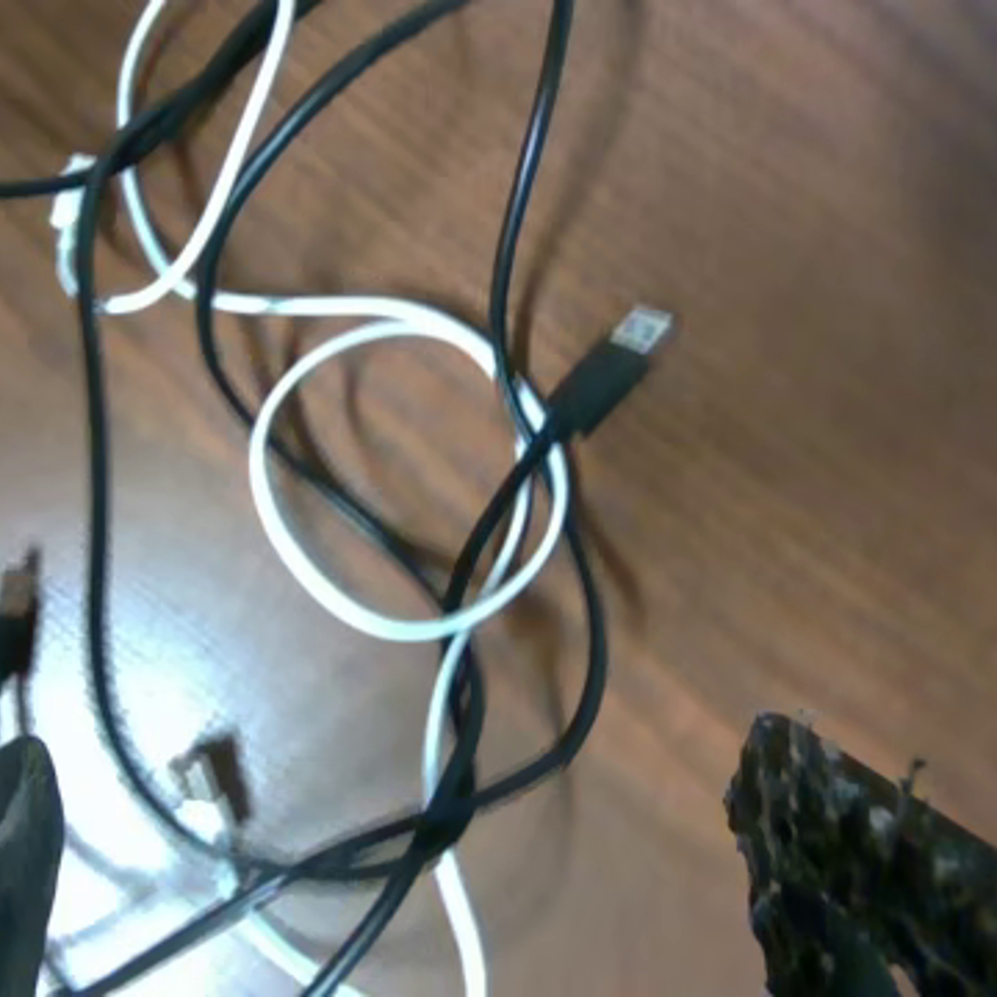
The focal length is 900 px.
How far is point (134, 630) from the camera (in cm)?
25.2
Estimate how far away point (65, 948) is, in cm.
25.1
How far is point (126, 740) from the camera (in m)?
0.251
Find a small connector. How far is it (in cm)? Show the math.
Pixel: (613, 364)
Endpoints: (555, 426), (668, 313)
Size in pixels = sqrt((668 - 555)**2 + (426 - 313)**2) = 160 px
True size ~ 4.4 cm
Distance = focal length * true size / size in pixels = 900 * 4.4 / 160 = 24.8 cm
